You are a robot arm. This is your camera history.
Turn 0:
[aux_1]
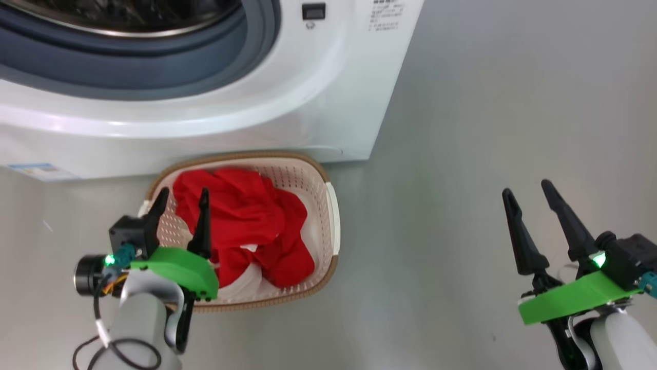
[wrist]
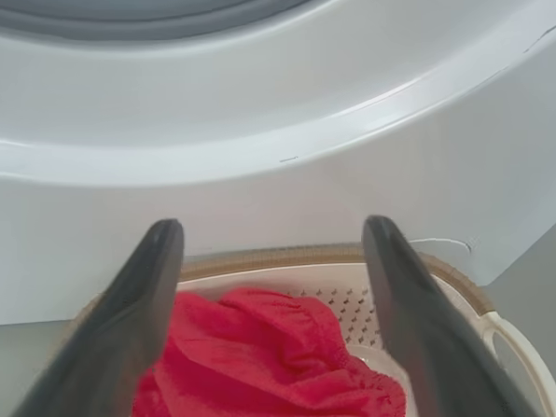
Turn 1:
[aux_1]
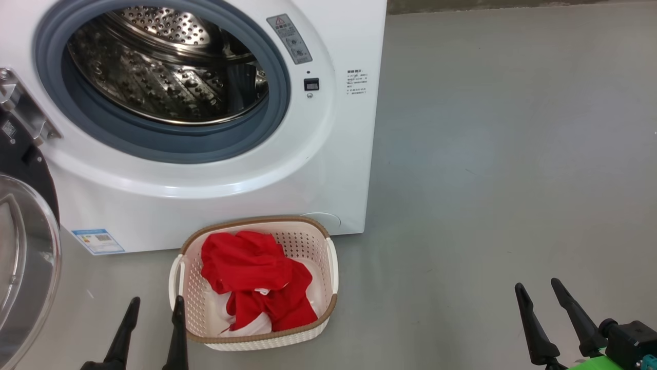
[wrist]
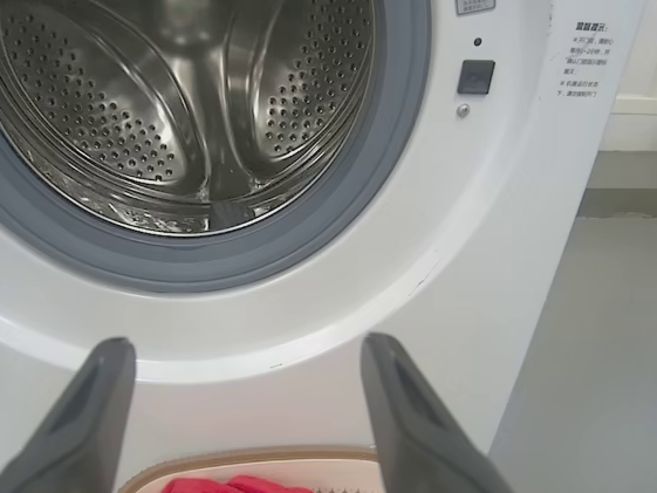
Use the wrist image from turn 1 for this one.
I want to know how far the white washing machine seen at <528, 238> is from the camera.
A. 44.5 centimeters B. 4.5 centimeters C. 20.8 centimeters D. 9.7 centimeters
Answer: A
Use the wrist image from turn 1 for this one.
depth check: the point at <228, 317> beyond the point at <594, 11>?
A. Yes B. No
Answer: A
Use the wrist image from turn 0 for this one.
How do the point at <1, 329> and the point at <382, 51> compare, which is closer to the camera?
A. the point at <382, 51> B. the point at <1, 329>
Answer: A
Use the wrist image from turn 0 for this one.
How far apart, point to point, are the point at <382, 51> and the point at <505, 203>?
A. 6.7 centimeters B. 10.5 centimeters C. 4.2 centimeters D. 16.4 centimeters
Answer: D
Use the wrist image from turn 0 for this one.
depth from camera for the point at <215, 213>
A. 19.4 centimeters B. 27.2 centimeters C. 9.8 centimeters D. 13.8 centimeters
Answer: B
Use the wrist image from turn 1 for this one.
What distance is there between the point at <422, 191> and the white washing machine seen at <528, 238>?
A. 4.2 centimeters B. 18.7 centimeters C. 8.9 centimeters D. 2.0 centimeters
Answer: C
